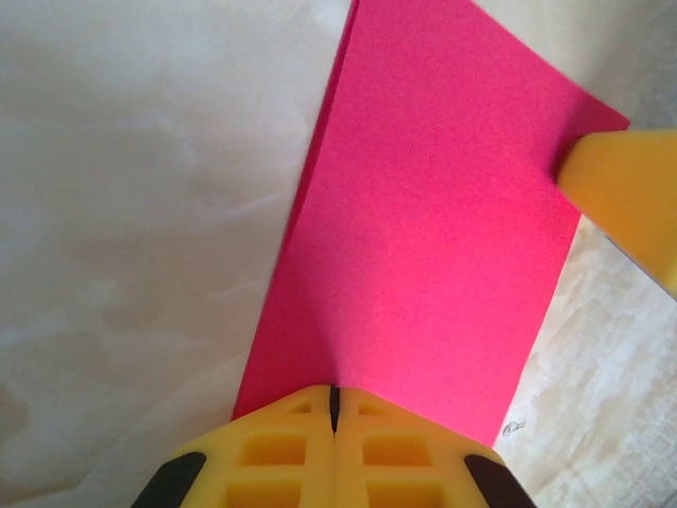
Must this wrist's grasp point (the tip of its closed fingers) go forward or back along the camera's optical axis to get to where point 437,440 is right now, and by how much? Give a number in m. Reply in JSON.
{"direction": "back", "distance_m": 0.026}

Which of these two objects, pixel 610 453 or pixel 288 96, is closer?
pixel 288 96

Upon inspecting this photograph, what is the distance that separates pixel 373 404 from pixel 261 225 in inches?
1.60

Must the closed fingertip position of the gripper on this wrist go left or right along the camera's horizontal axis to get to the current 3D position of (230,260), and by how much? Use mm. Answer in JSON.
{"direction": "left", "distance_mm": 18}

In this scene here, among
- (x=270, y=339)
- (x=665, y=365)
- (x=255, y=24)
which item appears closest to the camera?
(x=255, y=24)

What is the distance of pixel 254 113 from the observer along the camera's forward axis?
6.5 centimetres

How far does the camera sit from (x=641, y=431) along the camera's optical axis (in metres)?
0.24

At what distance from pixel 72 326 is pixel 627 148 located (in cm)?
11.7

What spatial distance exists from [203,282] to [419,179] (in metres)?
0.05

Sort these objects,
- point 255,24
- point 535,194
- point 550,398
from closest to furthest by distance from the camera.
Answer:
point 255,24, point 535,194, point 550,398

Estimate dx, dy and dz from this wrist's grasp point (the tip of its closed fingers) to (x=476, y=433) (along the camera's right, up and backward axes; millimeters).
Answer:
(48, -24, -44)

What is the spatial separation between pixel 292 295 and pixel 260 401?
2.4cm

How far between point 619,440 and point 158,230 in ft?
0.89

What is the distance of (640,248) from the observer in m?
0.09

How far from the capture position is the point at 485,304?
0.377ft

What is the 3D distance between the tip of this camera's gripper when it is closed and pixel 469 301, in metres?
0.05

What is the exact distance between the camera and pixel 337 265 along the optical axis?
3.27 inches

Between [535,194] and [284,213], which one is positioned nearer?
[284,213]

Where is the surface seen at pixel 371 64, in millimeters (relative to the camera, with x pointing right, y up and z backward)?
(7, 34, -72)

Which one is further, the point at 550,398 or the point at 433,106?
the point at 550,398

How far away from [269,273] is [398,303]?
3.5cm

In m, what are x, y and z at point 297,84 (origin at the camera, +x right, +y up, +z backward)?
(-0.005, 0.028, -0.066)

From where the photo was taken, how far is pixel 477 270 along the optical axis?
0.11m

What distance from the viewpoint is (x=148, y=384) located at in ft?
0.23

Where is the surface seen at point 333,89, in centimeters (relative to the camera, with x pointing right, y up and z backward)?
(0.0, 2.8, -7.0)

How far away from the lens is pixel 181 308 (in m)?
0.07

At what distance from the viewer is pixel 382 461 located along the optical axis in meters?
0.07
